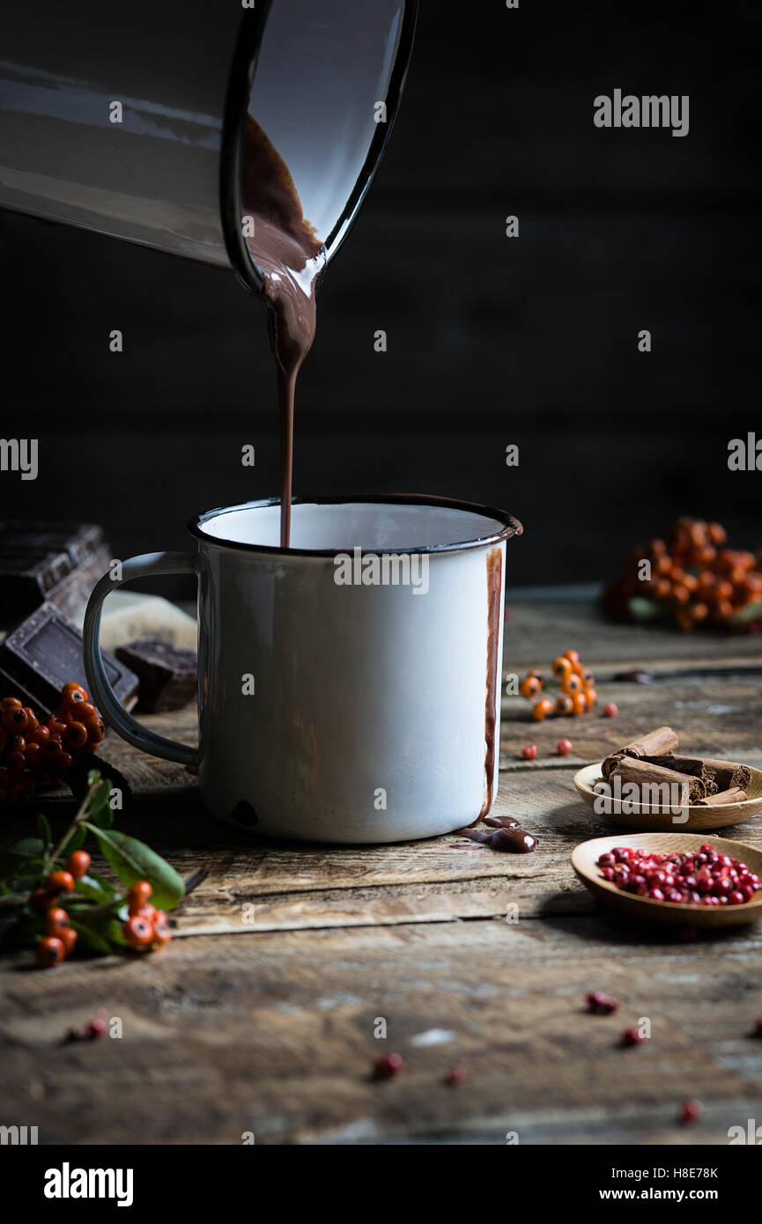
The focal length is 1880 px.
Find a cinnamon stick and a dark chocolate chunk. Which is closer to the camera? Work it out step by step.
Cinnamon stick: pixel (658, 782), depth ≈ 52.4 cm
Dark chocolate chunk: pixel (160, 674), depth ≈ 62.7 cm
Comparison: 52.4 < 62.7
Answer: cinnamon stick
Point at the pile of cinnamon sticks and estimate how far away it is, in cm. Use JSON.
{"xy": [676, 770], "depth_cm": 54.4}
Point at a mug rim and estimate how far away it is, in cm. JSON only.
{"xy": [361, 498], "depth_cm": 57.0}
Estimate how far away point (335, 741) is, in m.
0.495
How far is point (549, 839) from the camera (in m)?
0.519
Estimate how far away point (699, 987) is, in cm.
44.2
